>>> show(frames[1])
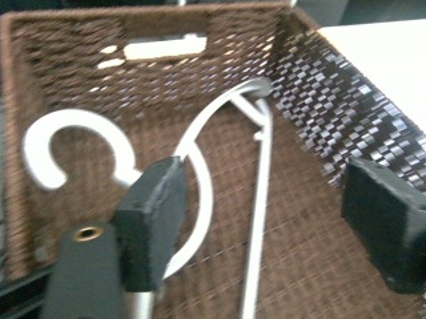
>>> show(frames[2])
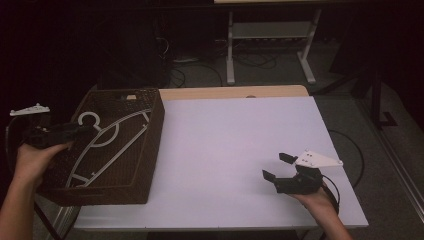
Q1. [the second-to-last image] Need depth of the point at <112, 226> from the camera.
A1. 7.0 cm or so.

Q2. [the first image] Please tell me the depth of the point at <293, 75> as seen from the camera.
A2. About 32.8 cm.

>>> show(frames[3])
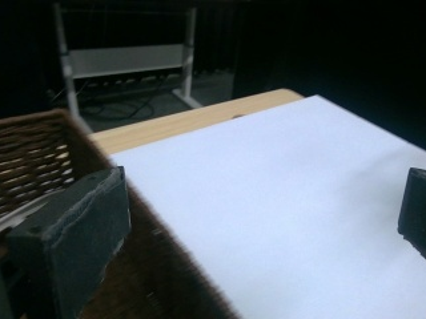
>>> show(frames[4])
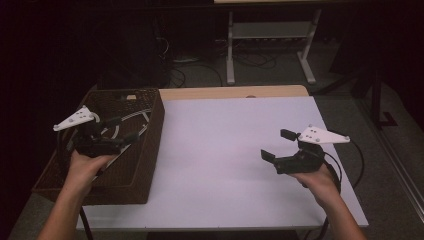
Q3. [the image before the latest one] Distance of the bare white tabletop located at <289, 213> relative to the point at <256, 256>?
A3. I'd say 9.1 cm.

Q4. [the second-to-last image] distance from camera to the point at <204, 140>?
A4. Looks like 51.0 cm.

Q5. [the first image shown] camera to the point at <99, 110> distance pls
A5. 31.9 cm.

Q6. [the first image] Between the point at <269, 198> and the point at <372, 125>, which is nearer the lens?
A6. The point at <372, 125>.

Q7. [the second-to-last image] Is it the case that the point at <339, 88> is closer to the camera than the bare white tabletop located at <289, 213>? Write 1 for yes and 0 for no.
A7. 0

